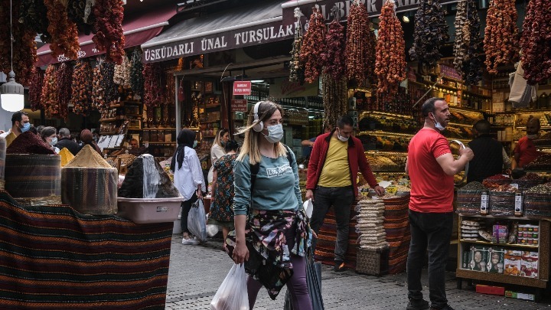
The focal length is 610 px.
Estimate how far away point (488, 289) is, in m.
7.13
